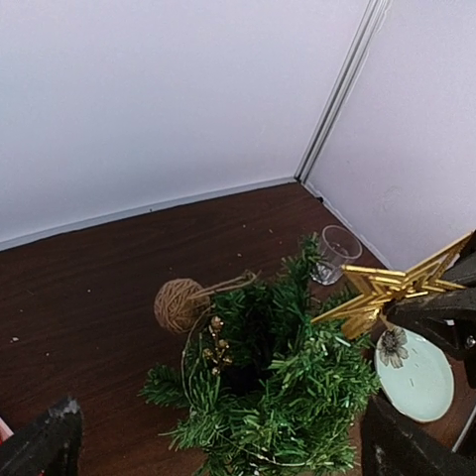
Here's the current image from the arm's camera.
1. If the gold star tows the twine ball behind it, which way is the pair heading in the image, left or right?
right
2. Which side of the frame, right or left, is free of the gold star?
left
3. If a tool sits on the right side of the twine ball in the camera's view and pushes it sideways, will the twine ball move away from the gripper?
yes
4. A laser rangefinder at the camera fires one pulse that strikes both the twine ball and the gold star. Does the reflection off the twine ball come back later?
yes
5. Of the gold star and the twine ball, is the twine ball the one that isn't nearer the camera?
yes
